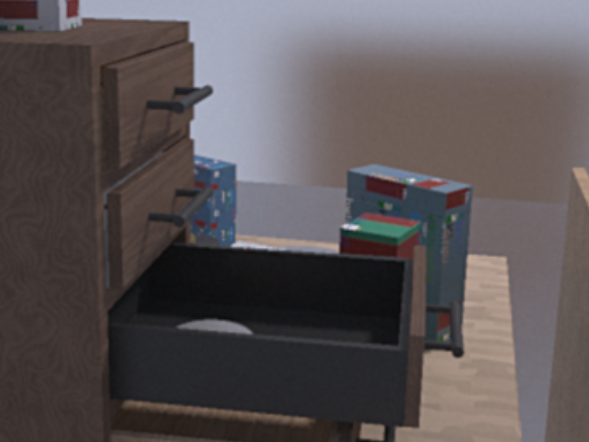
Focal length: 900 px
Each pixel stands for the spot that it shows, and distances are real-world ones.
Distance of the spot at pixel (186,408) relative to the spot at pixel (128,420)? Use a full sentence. Taking depth into account, the spot at pixel (128,420) and the spot at pixel (186,408) are 6.3 centimeters apart.
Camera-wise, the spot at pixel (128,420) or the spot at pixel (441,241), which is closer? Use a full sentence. Looking at the spot at pixel (128,420) and the spot at pixel (441,241), the camera sits closer to the spot at pixel (128,420).
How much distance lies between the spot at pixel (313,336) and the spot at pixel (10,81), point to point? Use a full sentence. Measured in 3D, the distance from the spot at pixel (313,336) to the spot at pixel (10,81) is 39.4 centimeters.
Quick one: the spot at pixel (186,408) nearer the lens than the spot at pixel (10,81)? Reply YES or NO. NO
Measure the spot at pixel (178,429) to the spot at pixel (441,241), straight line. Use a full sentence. The distance from the spot at pixel (178,429) to the spot at pixel (441,241) is 41.4 centimeters.
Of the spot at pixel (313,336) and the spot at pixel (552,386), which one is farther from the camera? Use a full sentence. Of the two, the spot at pixel (552,386) and the spot at pixel (313,336), the farther is the spot at pixel (552,386).
